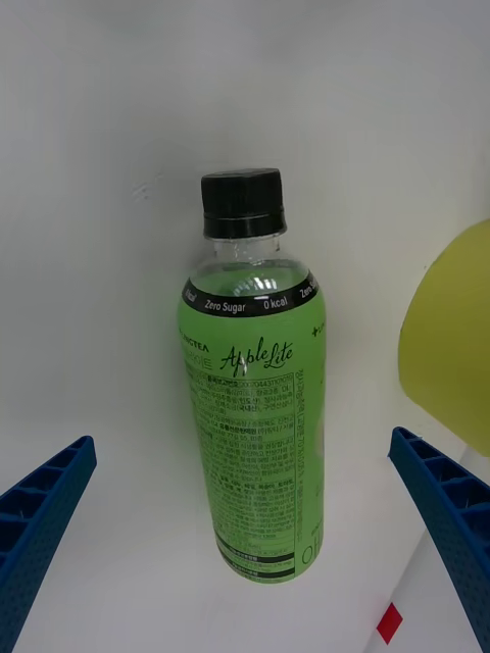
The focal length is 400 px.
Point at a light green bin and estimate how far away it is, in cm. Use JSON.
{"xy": [454, 337], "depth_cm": 24.0}
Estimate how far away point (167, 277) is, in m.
0.185
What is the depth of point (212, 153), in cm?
17.3
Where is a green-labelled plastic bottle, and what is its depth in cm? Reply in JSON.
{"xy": [255, 408], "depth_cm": 15.7}
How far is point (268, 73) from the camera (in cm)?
17.1
